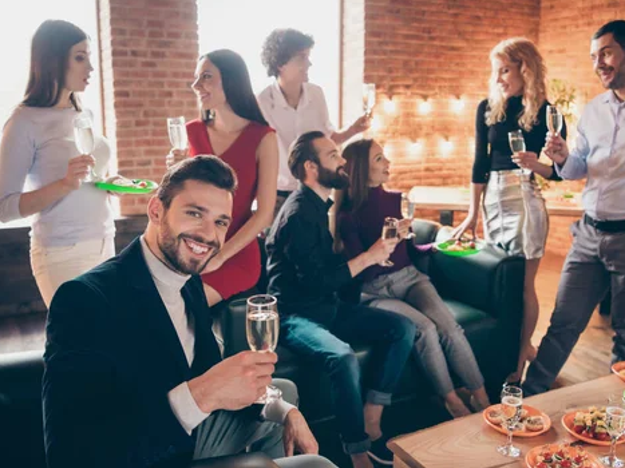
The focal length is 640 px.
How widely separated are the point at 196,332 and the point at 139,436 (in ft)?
1.49

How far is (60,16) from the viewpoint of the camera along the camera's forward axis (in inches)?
189

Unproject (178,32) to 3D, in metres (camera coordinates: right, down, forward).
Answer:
(-0.99, -1.49, 4.72)

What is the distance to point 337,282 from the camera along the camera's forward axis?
8.88ft

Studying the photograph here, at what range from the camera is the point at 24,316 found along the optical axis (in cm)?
458

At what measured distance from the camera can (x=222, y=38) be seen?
5.24 metres

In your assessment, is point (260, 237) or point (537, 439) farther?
point (260, 237)

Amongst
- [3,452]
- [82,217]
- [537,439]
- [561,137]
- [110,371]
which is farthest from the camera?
[561,137]

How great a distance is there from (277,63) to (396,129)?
258 cm

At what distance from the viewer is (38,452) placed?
5.66 ft

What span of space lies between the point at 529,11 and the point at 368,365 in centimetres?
504

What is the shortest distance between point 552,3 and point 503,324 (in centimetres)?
441

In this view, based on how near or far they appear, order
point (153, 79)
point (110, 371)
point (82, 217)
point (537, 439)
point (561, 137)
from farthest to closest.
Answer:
point (153, 79)
point (561, 137)
point (82, 217)
point (537, 439)
point (110, 371)

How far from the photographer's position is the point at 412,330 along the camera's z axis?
9.39 feet

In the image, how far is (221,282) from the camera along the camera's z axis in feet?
8.23

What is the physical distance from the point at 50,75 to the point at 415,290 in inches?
75.0

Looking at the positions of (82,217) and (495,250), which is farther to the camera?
(495,250)

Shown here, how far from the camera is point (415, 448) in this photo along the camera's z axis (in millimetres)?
1956

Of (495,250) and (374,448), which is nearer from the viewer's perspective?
(374,448)

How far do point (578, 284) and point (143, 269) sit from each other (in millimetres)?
2174

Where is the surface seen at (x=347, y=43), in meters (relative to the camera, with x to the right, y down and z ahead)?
(0.33, -1.78, 5.96)

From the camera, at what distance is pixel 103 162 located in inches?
99.1

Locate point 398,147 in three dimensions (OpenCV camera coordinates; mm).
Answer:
(812, -818, 6030)
